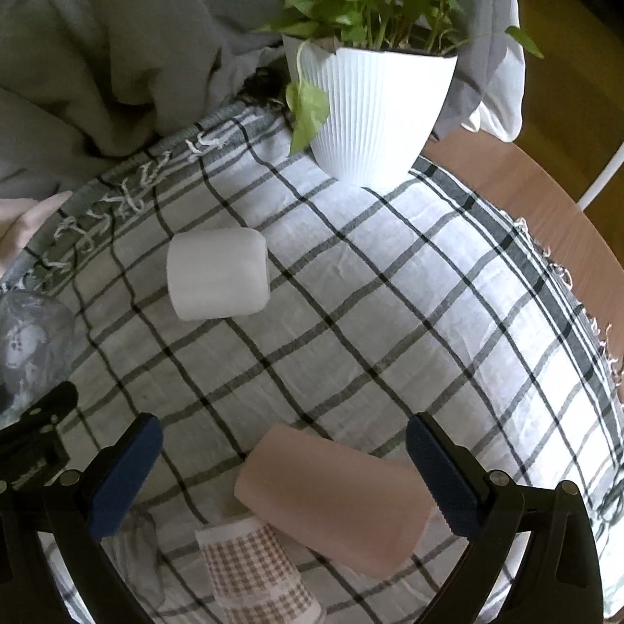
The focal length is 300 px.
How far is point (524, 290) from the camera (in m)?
0.211
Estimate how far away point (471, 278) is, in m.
0.222
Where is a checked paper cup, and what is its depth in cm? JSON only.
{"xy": [256, 583], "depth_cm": 12.8}
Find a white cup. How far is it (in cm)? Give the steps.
Position in the image: (216, 269)
Edge pixels: (167, 278), (267, 269)
Span in pixels = sqrt((267 - 167)^2 + (278 - 269)^2) = 100 px
Physical span ≈ 6.7 cm
Distance = focal length * physical span / span in pixels = 300 * 6.7 / 100 = 20.1 cm
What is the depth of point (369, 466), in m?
0.148
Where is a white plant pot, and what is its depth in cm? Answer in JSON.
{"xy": [387, 98], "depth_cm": 15.0}
